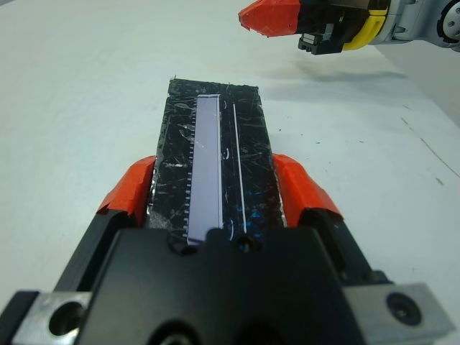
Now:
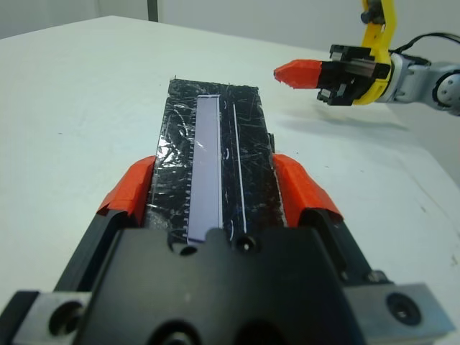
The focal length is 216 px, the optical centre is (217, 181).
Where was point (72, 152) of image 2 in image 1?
out of view
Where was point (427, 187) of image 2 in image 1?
[439, 151]
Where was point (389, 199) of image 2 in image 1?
[399, 175]
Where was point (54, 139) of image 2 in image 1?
out of view
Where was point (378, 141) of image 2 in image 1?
[376, 97]
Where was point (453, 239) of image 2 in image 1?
out of view
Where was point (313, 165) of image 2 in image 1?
[304, 143]
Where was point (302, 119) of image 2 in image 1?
[284, 82]
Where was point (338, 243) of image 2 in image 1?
on the gripper
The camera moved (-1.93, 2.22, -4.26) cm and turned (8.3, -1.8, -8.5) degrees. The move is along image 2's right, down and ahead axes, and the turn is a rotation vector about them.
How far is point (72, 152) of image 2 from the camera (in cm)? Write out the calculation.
In image 1: out of view, so can't triangulate
Depth by eye ≈ 19.7 cm
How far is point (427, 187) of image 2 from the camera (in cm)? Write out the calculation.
In image 1: (439, 151)
Lens distortion: too large to triangulate
Depth by eye ≈ 21.2 cm
